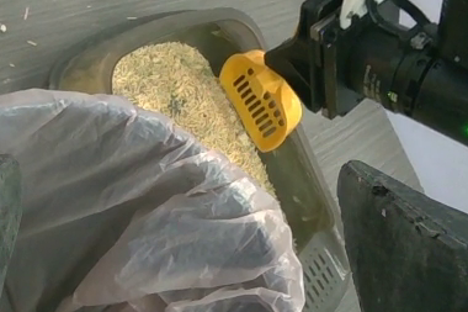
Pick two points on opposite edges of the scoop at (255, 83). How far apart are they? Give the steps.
Real size ~ 9.3 cm
Endpoints: (239, 53), (285, 139)
Size in pixels = sqrt((285 - 239)**2 + (139 - 53)**2) = 98 px
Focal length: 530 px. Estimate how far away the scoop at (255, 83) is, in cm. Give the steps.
Depth = focal length * real size / size in pixels = 530 * 9.3 / 98 = 50.3 cm
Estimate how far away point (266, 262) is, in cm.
26.2
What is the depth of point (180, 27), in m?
0.503
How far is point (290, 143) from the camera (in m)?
0.596
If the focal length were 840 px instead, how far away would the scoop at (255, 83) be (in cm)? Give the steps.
Depth = focal length * real size / size in pixels = 840 * 9.3 / 98 = 79.7 cm
